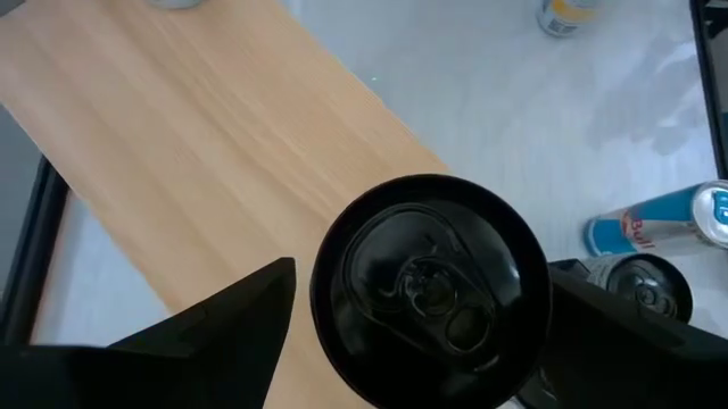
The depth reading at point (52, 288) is 362 mm.
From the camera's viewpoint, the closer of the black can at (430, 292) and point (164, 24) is the black can at (430, 292).
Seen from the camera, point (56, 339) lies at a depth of 352 mm.
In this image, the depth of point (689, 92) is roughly 444 mm.
